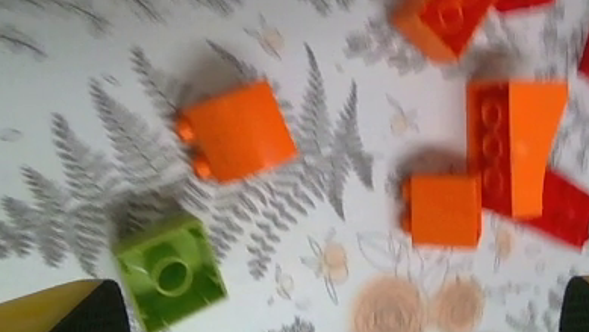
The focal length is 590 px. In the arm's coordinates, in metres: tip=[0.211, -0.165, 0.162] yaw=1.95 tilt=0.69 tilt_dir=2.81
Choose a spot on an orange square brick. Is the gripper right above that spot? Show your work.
Orange square brick: at (235, 129)
Going straight down, the gripper lands at: (155, 199)
Error right in the image: about 0.023 m
Error up in the image: about 0.026 m
Image right, in the arm's axes = (cos(yaw), sin(yaw)) = (cos(1.95), sin(1.95)) = (-0.370, 0.929)
Image up, in the arm's axes = (-sin(yaw), cos(yaw)) = (-0.929, -0.370)
Move = error right * image right + error up * image up = 0.023 * (-0.370, 0.929) + 0.026 * (-0.929, -0.370) = (-0.033, 0.012) m
New position = tip + move = (0.211, -0.165) + (-0.033, 0.012) = (0.178, -0.153) m
Distance to move = sqrt((-0.033)^2 + 0.012^2) = 0.035 m
Lined up (within 0.02 m)? 0.035 >= 0.02, so no
